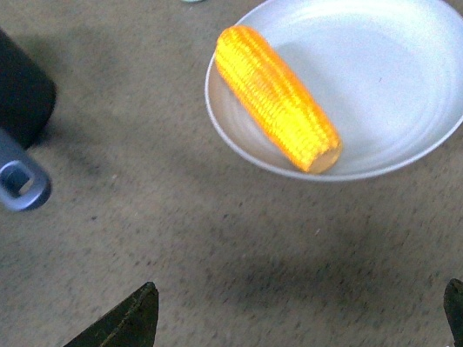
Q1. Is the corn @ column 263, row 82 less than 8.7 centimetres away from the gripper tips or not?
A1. Nope.

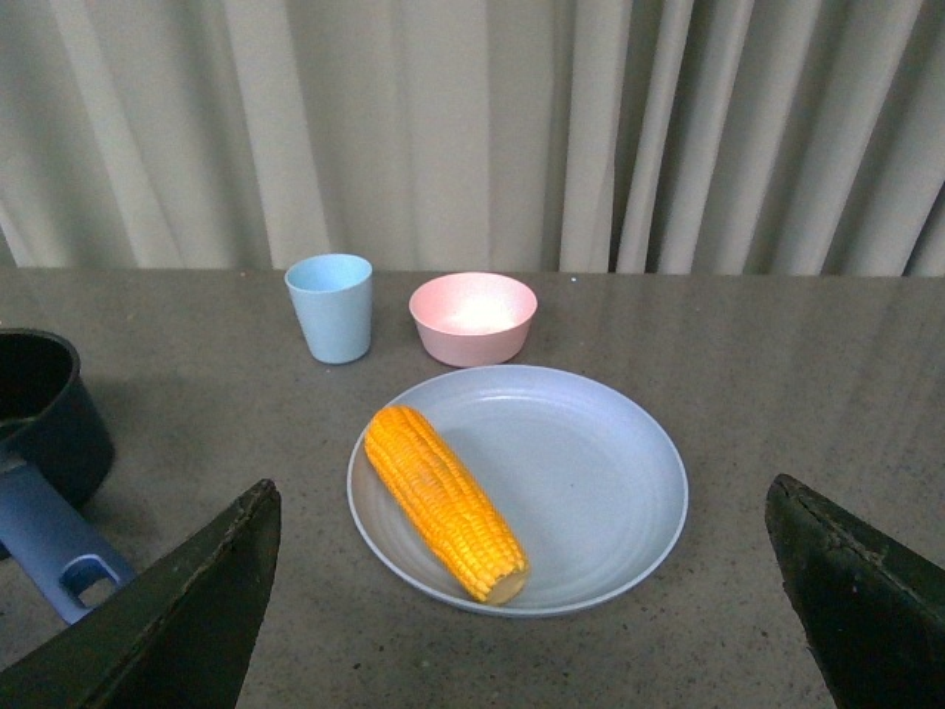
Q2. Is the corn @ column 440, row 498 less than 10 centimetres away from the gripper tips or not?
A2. Nope.

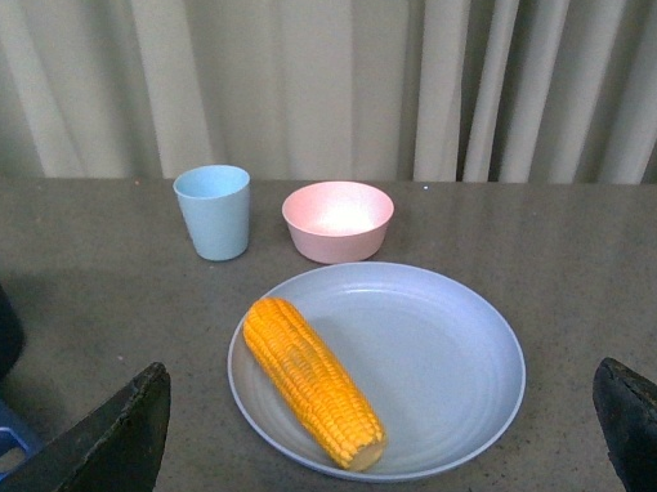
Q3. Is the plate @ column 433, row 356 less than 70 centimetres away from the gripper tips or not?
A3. Yep.

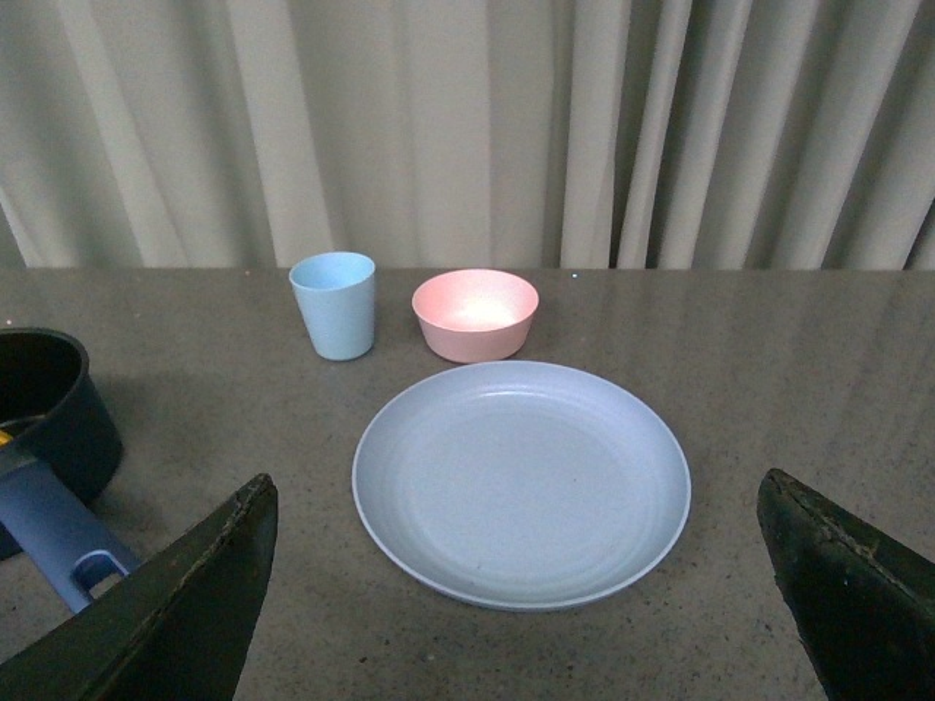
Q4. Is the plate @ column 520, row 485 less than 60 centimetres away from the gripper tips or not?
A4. Yep.

